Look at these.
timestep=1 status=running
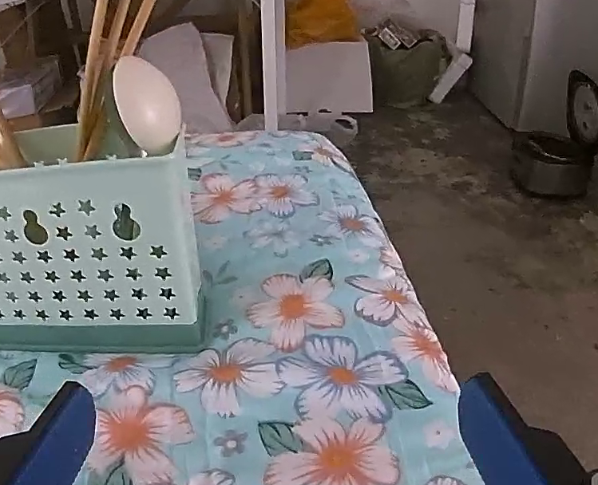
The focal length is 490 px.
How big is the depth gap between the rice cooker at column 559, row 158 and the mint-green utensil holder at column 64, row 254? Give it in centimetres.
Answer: Roughly 112.3 centimeters.
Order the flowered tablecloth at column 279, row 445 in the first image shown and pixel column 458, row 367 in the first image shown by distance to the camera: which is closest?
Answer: The flowered tablecloth at column 279, row 445 in the first image shown.
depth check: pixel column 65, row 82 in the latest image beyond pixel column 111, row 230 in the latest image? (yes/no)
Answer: Yes.
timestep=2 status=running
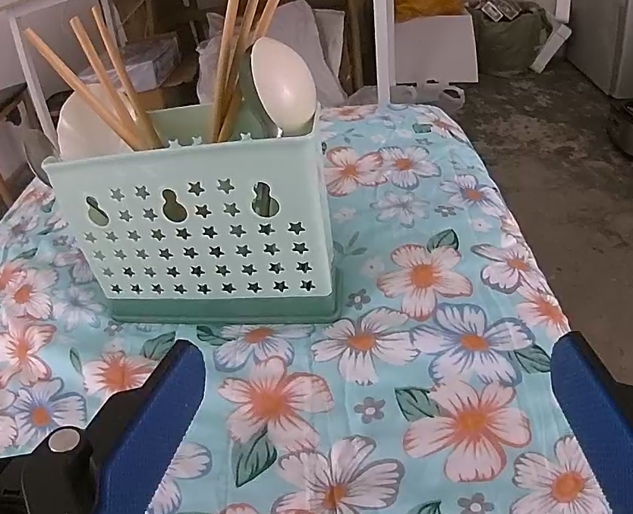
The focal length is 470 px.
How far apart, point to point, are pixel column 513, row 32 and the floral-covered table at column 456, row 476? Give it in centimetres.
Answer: Roughly 201.0 centimeters.
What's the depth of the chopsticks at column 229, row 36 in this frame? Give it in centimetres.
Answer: Roughly 25.8 centimeters.
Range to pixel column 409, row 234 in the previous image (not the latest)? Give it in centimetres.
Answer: Roughly 132.9 centimeters.
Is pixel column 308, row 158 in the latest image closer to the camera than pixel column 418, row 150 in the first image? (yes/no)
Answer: Yes.
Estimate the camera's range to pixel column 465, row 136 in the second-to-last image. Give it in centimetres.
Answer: Roughly 188.6 centimeters.
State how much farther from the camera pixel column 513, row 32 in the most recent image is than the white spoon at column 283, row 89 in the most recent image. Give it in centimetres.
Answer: Roughly 148.7 centimeters.
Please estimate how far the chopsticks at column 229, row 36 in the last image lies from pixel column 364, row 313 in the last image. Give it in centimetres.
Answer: Roughly 20.5 centimeters.
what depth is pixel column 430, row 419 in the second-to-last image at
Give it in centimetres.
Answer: Roughly 26.9 centimeters.
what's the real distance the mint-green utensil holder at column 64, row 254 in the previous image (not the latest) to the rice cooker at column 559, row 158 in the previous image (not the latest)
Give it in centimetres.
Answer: Roughly 151.3 centimeters.
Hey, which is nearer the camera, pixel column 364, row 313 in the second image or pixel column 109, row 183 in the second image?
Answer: Pixel column 109, row 183 in the second image.
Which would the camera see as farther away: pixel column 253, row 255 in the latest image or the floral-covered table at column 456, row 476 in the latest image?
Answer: Pixel column 253, row 255 in the latest image.
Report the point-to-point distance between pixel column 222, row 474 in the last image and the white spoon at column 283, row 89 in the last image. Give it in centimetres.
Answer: Roughly 22.0 centimeters.
